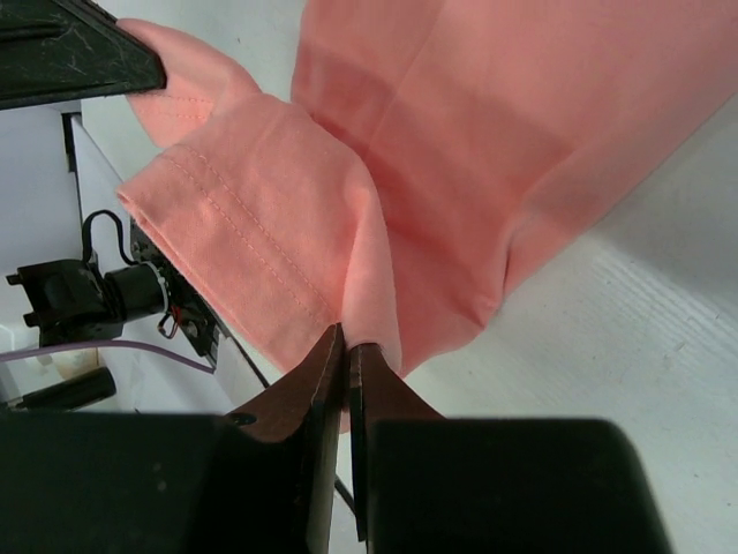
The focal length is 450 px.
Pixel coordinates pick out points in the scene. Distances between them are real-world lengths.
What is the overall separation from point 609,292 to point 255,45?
0.913 feet

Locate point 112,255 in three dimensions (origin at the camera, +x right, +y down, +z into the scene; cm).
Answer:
(-39.8, -4.4, 69.3)

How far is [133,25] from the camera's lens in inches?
6.98

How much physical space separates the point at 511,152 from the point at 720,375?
0.121 meters

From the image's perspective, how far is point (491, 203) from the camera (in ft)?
0.701

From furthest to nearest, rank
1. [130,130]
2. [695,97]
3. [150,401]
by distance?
1. [150,401]
2. [130,130]
3. [695,97]

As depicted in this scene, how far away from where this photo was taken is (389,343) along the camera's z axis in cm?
13.1

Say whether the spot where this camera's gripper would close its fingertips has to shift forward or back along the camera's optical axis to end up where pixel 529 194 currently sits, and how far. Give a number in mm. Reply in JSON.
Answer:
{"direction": "forward", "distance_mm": 50}

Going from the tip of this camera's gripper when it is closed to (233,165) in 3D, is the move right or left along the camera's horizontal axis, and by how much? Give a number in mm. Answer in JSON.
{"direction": "left", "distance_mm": 40}

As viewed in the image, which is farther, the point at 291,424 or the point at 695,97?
the point at 695,97

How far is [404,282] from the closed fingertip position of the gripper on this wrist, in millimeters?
87

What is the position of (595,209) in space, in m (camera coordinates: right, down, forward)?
(0.092, -0.030, 0.183)

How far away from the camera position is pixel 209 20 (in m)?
0.345

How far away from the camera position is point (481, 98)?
20.0 centimetres

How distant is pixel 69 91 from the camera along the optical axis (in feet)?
0.576

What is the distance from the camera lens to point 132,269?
515mm

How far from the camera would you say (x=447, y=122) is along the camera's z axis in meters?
0.217

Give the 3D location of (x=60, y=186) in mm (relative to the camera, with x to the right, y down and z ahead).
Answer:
(-494, -156, 714)

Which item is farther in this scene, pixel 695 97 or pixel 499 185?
pixel 499 185

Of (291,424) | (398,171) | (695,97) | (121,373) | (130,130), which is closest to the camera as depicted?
(291,424)

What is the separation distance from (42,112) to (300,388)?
752mm

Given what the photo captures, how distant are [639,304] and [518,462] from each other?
0.183m

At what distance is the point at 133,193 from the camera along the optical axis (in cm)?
15.0

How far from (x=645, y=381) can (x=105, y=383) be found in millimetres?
1015

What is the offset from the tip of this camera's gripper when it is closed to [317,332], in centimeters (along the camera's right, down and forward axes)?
(-1.1, 0.0, 0.2)

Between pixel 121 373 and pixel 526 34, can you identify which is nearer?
pixel 526 34

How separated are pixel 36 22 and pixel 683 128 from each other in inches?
9.35
